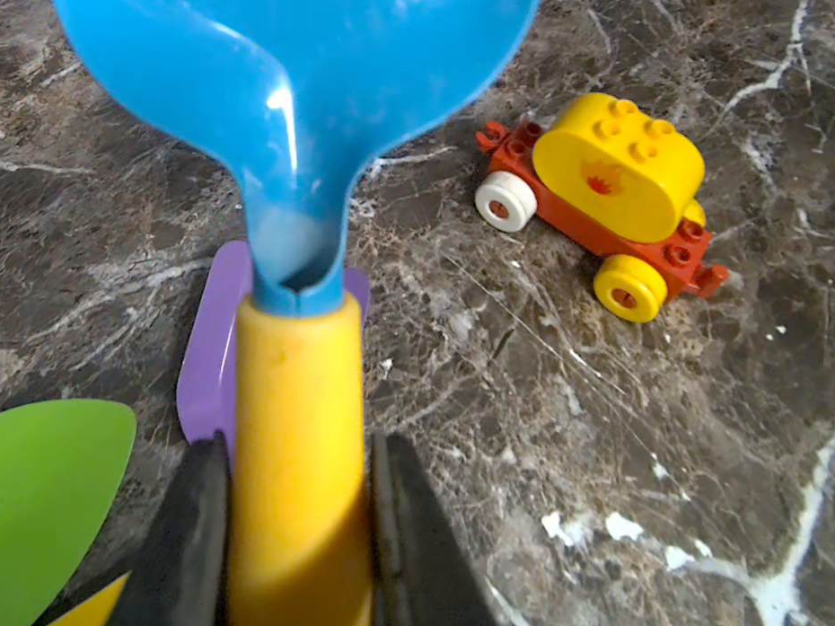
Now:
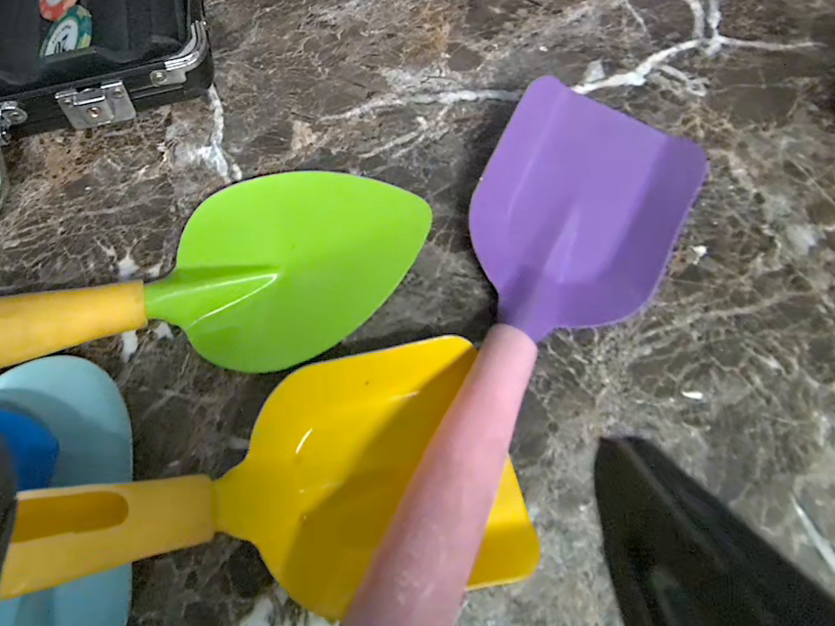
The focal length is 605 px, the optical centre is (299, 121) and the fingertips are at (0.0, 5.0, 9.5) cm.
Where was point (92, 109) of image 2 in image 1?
out of view
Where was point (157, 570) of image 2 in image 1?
out of view
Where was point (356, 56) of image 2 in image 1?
[61, 259]
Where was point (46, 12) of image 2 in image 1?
out of view
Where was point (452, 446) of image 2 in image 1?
out of view
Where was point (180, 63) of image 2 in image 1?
out of view
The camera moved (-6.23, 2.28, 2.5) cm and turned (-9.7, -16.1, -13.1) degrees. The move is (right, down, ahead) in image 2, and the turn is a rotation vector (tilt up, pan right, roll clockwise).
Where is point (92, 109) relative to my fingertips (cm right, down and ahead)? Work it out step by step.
In image 1: out of view, so can't triangulate
Depth ≈ 25.5 cm
Right of the camera = (x − centre x) × depth ÷ focal length = (92 − 299) × 25.5 ÷ 605 = -8.7 cm
Down from the camera = (y − centre y) × depth ÷ focal length = (109 − 121) × 25.5 ÷ 605 = -0.5 cm
From the fingertips = (right, down, depth) − fingertips = (-8.7, -0.5, 25.5) − (0.0, 5.0, 9.5) = (-8.7, -5.5, 16.0) cm
Is that point where the fingertips would close? no
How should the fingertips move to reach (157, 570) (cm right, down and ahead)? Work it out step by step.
In image 1: out of view, so can't triangulate
Depth ≈ 19.7 cm
Right of the camera ≈ -4.6 cm
Down from the camera ≈ 13.7 cm
From the fingertips = (right, down, depth) − fingertips = (-4.6, 13.7, 19.7) − (0.0, 5.0, 9.5) = (-4.6, 8.7, 10.2) cm
Is that point where the fingertips would close? no
